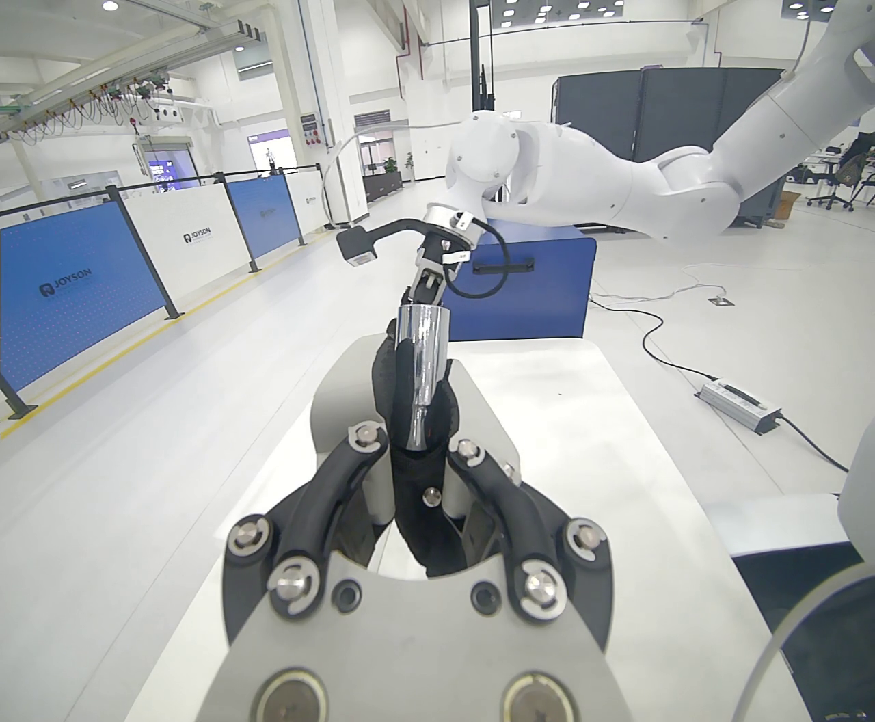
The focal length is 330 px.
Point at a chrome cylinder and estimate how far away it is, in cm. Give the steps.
Position in the image: (424, 327)
Edge pixels: (416, 449), (424, 304)
Apparent size = sqrt((424 - 416)^2 + (449 - 304)^2) = 145 px
Actual size: about 5.4 cm
Distance from the camera = focal length * actual size / apparent size = 330 * 5.4 / 145 = 12.3 cm
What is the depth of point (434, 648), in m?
0.053
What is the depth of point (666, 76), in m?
2.695
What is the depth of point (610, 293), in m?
2.480
